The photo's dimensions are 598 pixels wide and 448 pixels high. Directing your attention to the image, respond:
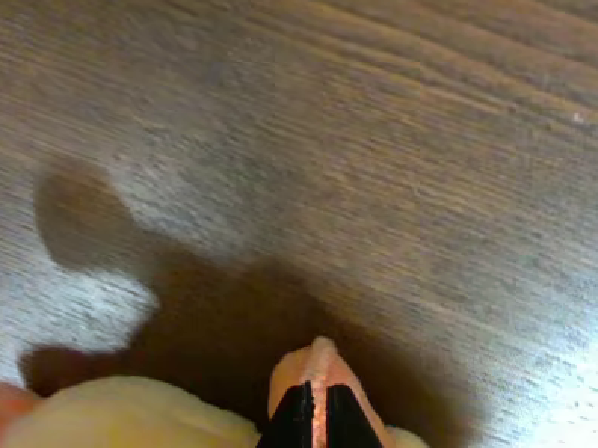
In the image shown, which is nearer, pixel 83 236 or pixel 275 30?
pixel 275 30

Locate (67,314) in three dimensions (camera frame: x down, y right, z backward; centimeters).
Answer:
(2.7, -6.8, -14.7)

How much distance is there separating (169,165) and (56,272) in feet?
0.175

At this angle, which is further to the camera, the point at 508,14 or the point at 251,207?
the point at 251,207

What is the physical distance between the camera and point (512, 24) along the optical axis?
84 millimetres

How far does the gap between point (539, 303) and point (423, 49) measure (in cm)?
5.9

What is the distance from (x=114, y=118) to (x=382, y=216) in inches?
2.55

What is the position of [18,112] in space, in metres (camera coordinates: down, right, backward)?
(-0.027, -0.067, -0.121)

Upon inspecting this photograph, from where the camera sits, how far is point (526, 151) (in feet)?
0.301

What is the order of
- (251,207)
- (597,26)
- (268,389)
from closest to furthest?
(597,26) → (251,207) → (268,389)

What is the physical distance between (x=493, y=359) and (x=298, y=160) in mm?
65

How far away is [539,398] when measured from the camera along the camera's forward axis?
0.113 m

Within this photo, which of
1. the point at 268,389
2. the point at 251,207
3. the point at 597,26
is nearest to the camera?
the point at 597,26

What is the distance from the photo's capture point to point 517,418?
118mm

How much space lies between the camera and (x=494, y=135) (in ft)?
0.302

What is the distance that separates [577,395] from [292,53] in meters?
0.100

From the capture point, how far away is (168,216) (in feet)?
0.399

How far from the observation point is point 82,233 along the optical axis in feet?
0.432

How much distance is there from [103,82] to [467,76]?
0.077 metres

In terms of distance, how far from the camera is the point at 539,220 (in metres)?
0.096

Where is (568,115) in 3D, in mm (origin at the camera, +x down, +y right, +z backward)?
(-20, 49, -87)

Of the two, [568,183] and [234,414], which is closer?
[568,183]

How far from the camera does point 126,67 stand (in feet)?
0.355
